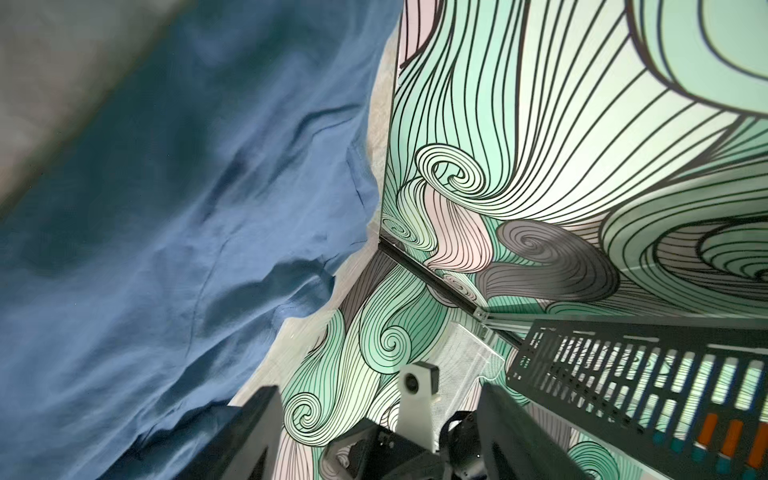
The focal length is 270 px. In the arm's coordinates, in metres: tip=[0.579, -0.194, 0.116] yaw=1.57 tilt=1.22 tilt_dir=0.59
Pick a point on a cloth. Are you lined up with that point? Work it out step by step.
Cloth: pixel (185, 232)
Where the gripper would land, going straight down: (165, 234)
Error right in the picture ≈ 0.003 m
Error up in the picture ≈ -0.009 m
Picture right, in the arm's axes = (cos(yaw), sin(yaw)) = (cos(1.57), sin(1.57)) = (0.001, 1.000)
Picture up, in the arm's axes = (-sin(yaw), cos(yaw)) = (-1.000, 0.001)
Move = error right × picture right + error up × picture up = 0.003 × (0.001, 1.000) + (-0.009) × (-1.000, 0.001) = (0.009, 0.003) m
New position = tip + move = (0.579, -0.194) + (0.009, 0.003) = (0.588, -0.191) m
Distance to move = √(0.009² + 0.003²) = 0.009 m
Lined up (within 0.02 m)? 0.009 < 0.02, so yes
